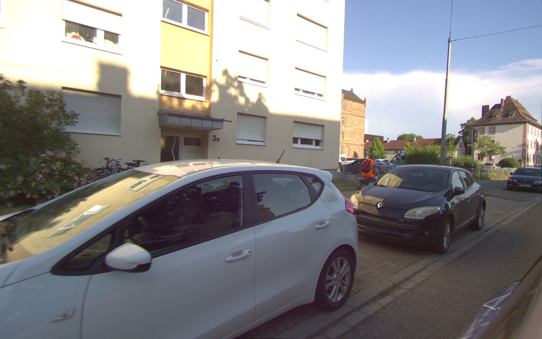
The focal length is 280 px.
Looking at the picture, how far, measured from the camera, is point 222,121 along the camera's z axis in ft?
37.6

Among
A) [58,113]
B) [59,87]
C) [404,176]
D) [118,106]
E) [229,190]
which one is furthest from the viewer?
[118,106]

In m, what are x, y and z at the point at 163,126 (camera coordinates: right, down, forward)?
(-4.18, -1.54, 11.21)

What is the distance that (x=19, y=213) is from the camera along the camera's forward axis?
2.36 metres

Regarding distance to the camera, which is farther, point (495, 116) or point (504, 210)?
point (495, 116)

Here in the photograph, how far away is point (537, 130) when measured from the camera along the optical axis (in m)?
69.8

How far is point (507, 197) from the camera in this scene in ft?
43.4

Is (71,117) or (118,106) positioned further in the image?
(118,106)

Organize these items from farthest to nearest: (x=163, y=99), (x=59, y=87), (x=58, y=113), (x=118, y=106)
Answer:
(x=163, y=99) → (x=118, y=106) → (x=59, y=87) → (x=58, y=113)

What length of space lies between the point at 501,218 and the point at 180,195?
8967 millimetres

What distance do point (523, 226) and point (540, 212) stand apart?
3.27 m

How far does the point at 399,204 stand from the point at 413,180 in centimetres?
235

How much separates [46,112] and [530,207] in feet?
53.2

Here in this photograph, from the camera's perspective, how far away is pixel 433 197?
15.8ft

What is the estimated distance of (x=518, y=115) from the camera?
222 feet

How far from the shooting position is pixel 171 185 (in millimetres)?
1890

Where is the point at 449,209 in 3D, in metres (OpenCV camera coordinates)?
(3.08, 0.70, 4.75)

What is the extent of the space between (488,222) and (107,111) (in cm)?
1210

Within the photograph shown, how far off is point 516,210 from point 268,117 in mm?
10141

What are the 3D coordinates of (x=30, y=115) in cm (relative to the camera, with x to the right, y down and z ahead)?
(-581, -121, 686)

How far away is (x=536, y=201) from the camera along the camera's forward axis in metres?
11.8

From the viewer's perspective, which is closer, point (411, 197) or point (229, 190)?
point (229, 190)

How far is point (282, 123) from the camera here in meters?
14.4
